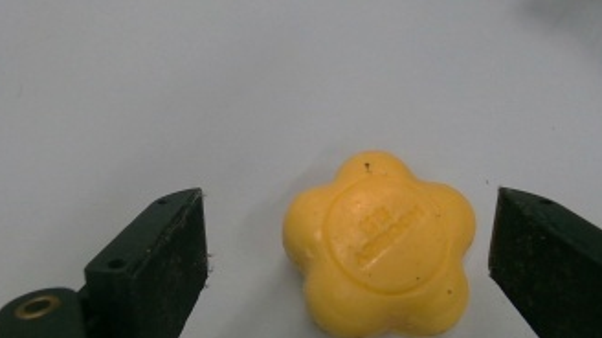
Quick one: is the yellow flower-shaped soap bar near x=379, y=230 under 9 centimetres wide?

Yes

How far does the camera sit from the yellow flower-shaped soap bar near x=379, y=230?

Roughly 12.2 centimetres

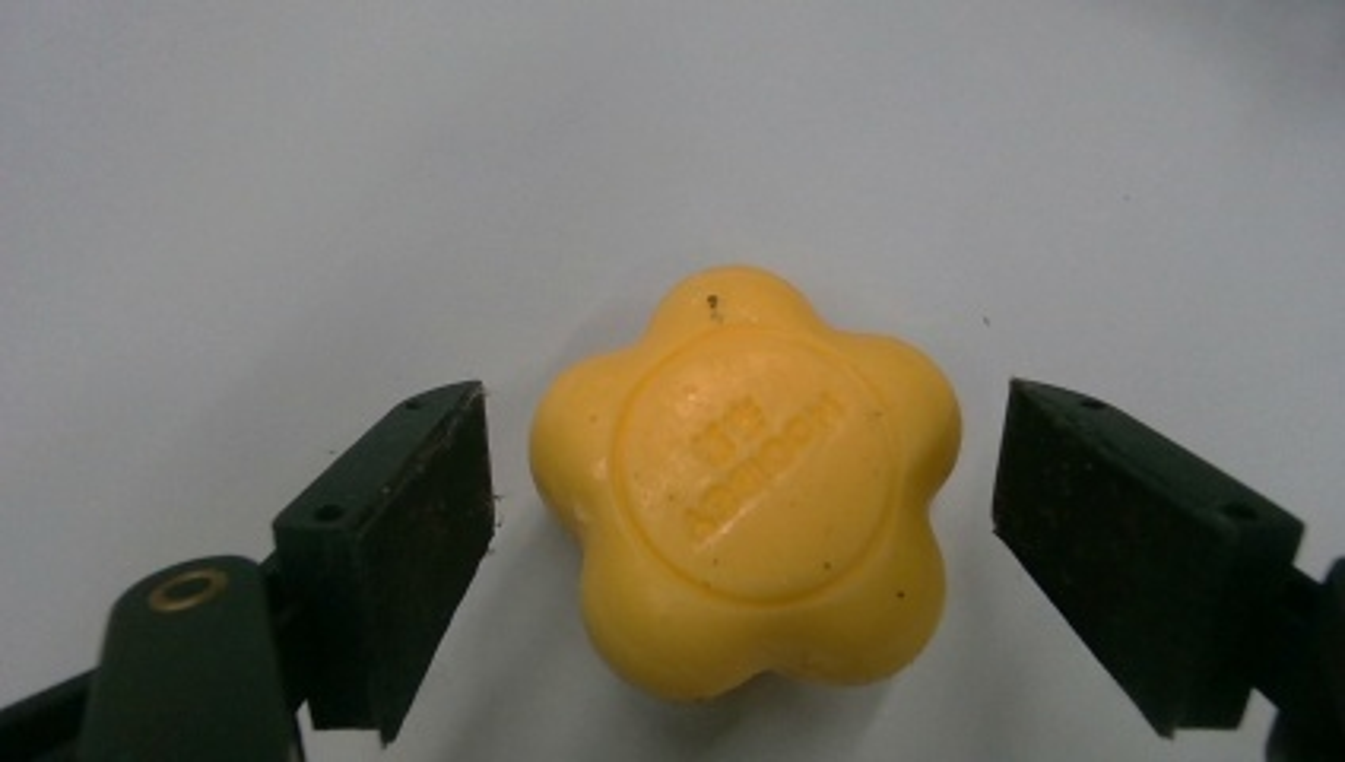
How far does the camera sit from the yellow flower-shaped soap bar near x=743, y=442?

Roughly 9.2 centimetres

